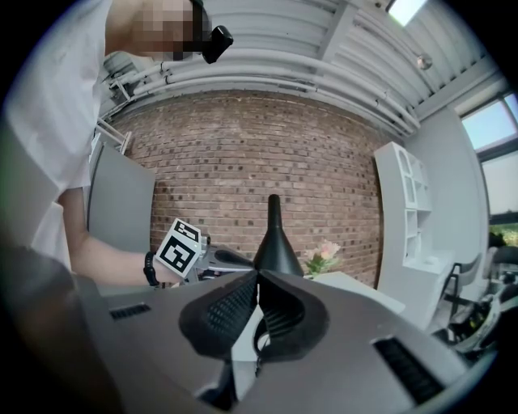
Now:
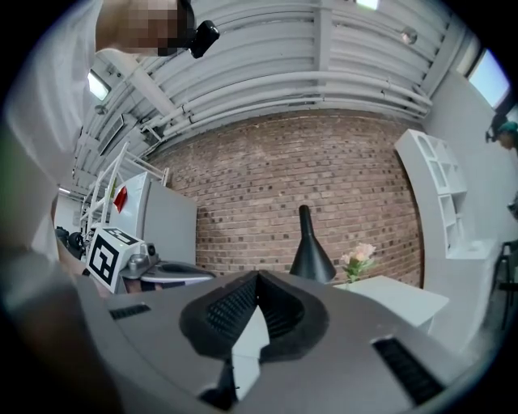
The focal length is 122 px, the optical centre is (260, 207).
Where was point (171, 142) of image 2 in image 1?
[140, 103]
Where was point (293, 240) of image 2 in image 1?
[257, 228]
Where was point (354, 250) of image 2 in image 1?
[319, 247]
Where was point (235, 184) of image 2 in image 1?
[201, 159]
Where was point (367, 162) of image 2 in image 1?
[343, 161]
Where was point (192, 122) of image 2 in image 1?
[168, 83]
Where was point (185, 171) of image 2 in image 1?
[149, 137]
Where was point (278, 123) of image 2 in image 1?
[262, 101]
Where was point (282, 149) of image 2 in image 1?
[260, 129]
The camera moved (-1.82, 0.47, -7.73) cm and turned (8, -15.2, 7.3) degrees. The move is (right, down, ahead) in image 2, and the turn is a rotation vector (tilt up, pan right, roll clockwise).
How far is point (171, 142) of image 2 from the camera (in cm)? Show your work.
Same point in image 1: (140, 103)
Lens distortion: too large to triangulate
Depth ≈ 155.4 cm
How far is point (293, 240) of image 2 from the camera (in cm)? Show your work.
Same point in image 1: (257, 228)
Lens distortion: small
With the camera's turn undone = (257, 228) rotated by (-8, 15.2, -7.3) degrees = (294, 245)
Parallax in y = 245 - 240 = 5 px, too small to triangulate
Depth ≈ 89.8 cm
